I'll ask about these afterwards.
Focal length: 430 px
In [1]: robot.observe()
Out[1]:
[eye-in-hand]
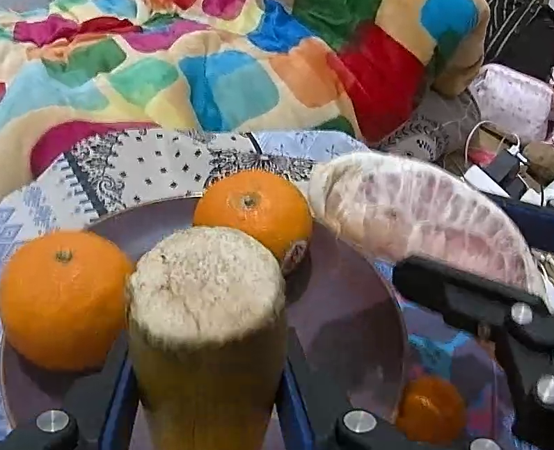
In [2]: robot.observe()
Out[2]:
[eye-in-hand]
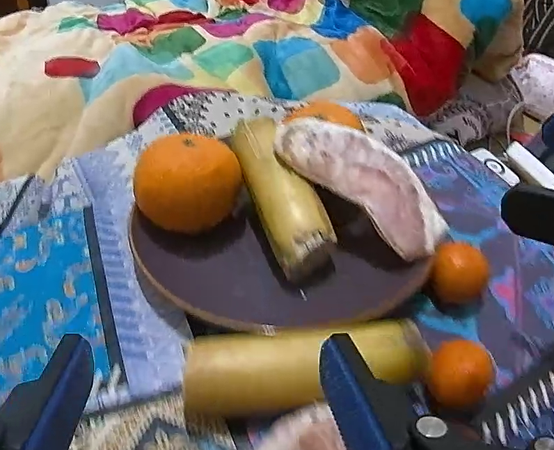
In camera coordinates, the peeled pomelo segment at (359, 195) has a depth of 23.6 centimetres.
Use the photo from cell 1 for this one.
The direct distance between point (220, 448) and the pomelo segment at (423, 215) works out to 10.3 centimetres.
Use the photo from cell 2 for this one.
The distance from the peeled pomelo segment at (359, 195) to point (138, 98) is 30.2 centimetres.
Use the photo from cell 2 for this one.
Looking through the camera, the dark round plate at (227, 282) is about 23.6 centimetres away.
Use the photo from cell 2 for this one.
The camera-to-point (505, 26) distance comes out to 60.6 centimetres.
